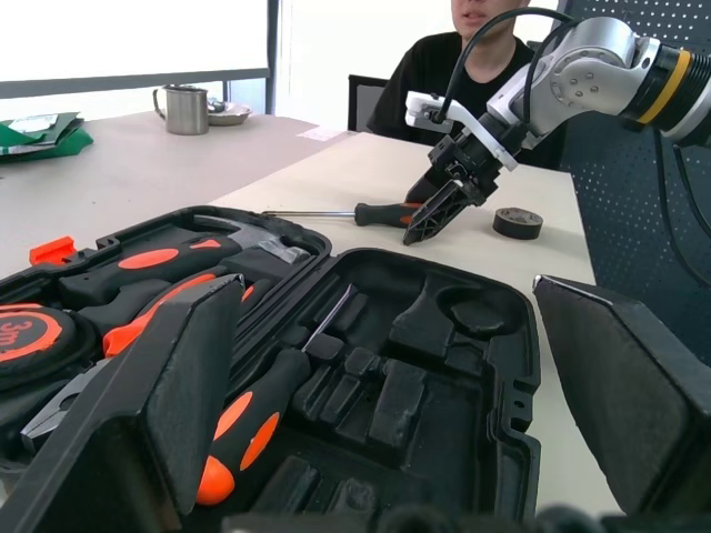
[request] How far away does the person seen at (491, 62) sit from the point where this was shot?
[reply] Roughly 85.5 cm.
[request] How far away does point (470, 18) sit from the point where this was shot?
[reply] Roughly 78.7 cm.
[request] How far away does point (668, 432) sit from the point where this was shot?
[reply] Roughly 6.1 cm.
[request] How far away does point (314, 499) sit from the point where this was shot?
[reply] Roughly 17.0 cm.
[request] How far away does point (329, 322) sit from the point where this was shot?
[reply] Roughly 25.9 cm.
